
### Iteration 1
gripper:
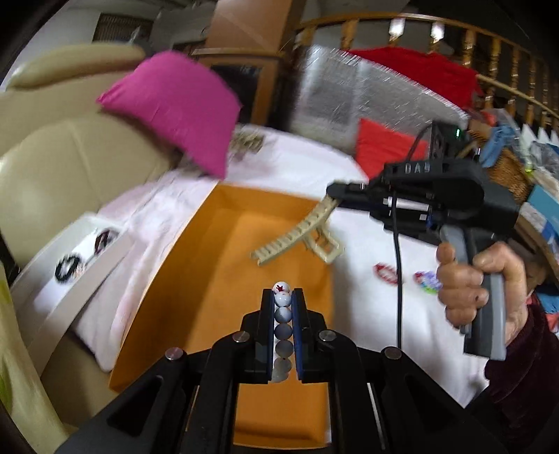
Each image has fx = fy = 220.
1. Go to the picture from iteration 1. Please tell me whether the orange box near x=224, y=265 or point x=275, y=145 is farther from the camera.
point x=275, y=145

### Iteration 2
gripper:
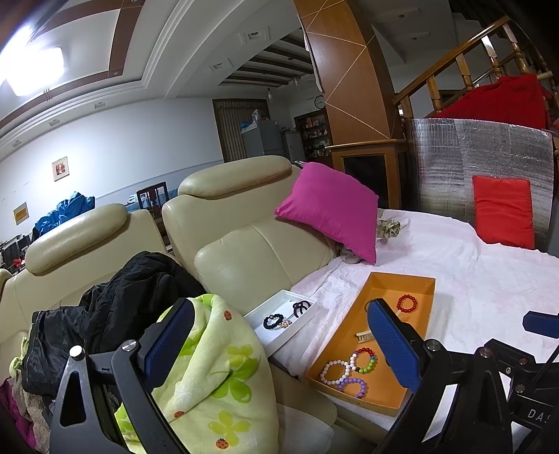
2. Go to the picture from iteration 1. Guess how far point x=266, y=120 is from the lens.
0.908 meters
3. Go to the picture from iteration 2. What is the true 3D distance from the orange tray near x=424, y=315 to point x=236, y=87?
4.870 meters
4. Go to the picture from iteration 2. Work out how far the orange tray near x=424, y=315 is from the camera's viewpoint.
0.422 meters
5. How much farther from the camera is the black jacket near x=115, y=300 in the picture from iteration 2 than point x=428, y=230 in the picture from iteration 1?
0.170 meters
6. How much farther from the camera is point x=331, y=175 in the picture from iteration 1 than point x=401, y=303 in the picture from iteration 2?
0.174 meters
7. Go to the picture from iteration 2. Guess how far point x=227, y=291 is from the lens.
0.637 meters
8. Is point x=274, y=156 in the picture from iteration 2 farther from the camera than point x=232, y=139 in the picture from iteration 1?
yep
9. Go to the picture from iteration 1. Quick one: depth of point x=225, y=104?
0.548 meters
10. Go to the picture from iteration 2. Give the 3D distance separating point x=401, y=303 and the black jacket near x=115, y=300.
0.707 meters
